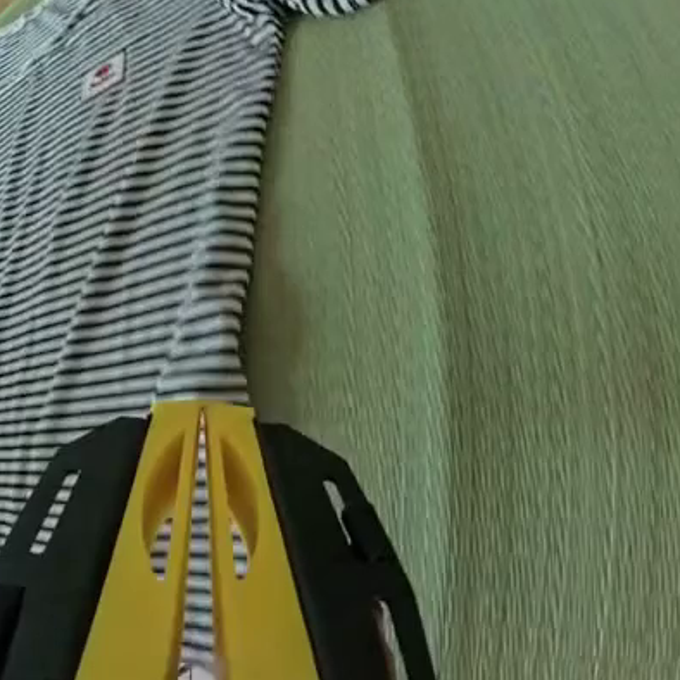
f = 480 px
If I'm looking through this camera, how far away is the spot at (461, 352) in centimeters? No need to be exact.
23
Estimate, in the real 3D scene, the distance from the green woven mat at (537, 270) to the spot at (375, 0). Answer in centimeters. No need to be exact.
20
Tell me how far into the scene the spot at (28, 423) sits, measured from the camera. Answer in centimeters. No need to be exact.
30
